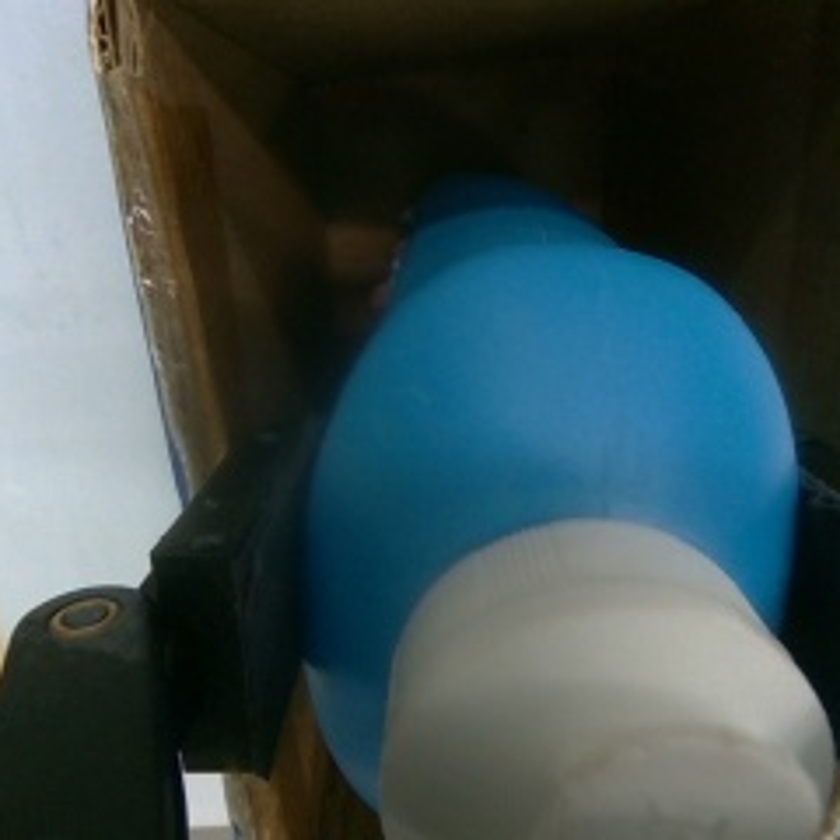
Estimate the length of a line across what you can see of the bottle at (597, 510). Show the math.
Actual span ≈ 5.4 cm
Edge pixels: (309, 510), (792, 510)
Apparent span = 792 - 309 = 483 px
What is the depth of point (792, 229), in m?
0.131
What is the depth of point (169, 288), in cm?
10.0
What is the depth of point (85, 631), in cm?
6.6
